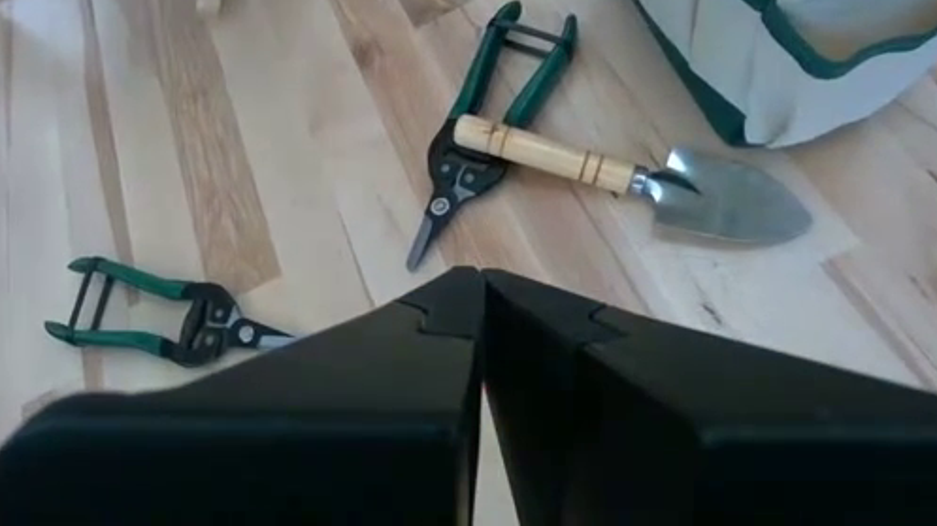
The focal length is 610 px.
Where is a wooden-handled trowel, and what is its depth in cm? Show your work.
Pixel: (717, 198)
Opposite edges: (454, 132), (809, 221)
Span in pixels = √((809 - 454)² + (221 - 132)²) = 366 px
Real span ≈ 17.4 cm
Depth = focal length × real span / span in pixels = 610 × 17.4 / 366 = 29.0 cm
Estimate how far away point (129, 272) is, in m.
0.360
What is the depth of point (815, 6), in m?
0.204
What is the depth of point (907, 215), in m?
0.273
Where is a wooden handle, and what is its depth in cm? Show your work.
Pixel: (491, 138)
Opposite edges: (455, 127), (630, 180)
Span in pixels = √((630 - 455)² + (180 - 127)²) = 183 px
Real span ≈ 9.2 cm
Depth = focal length × real span / span in pixels = 610 × 9.2 / 183 = 30.7 cm
